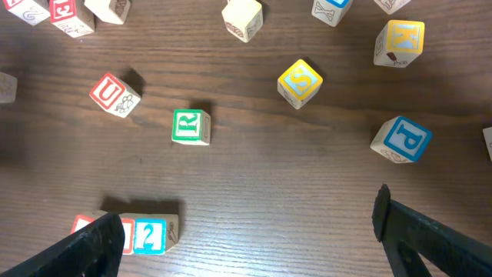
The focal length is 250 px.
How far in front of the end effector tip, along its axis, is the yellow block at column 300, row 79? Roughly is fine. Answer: ~155 mm.
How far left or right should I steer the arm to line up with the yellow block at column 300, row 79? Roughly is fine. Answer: 50 mm right.
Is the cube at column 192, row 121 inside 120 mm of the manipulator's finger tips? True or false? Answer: False.
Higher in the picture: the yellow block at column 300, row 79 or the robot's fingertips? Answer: The yellow block at column 300, row 79.
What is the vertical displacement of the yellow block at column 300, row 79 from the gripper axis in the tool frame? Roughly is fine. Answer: 25 mm up.
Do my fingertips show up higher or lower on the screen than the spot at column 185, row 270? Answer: Higher.
